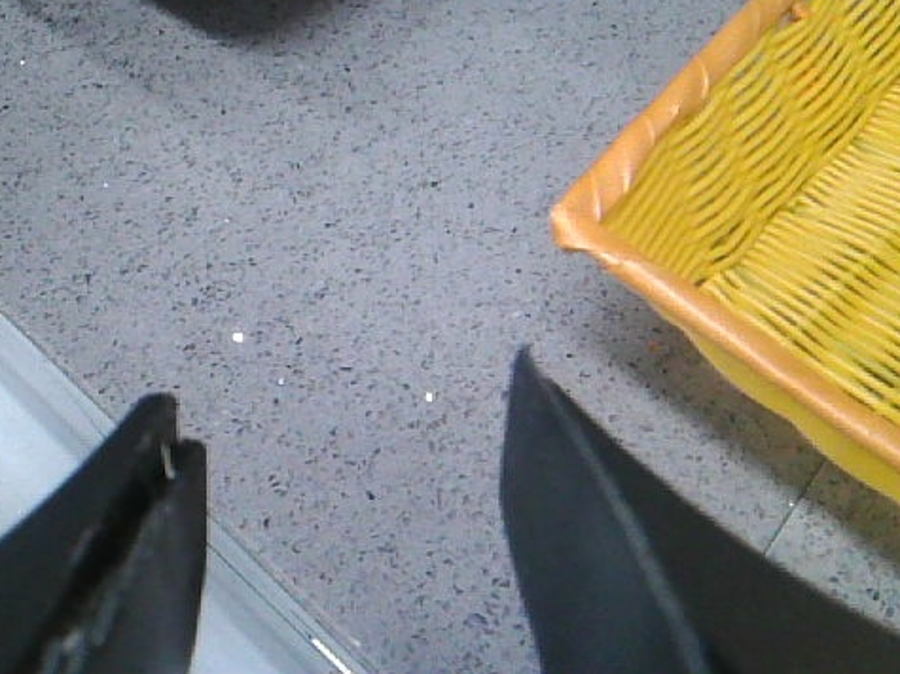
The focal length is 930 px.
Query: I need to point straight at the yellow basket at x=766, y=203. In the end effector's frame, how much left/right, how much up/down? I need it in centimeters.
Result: Move 14.9cm to the right and 4.6cm down.
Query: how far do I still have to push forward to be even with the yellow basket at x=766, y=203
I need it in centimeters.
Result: Close to 21.2cm.
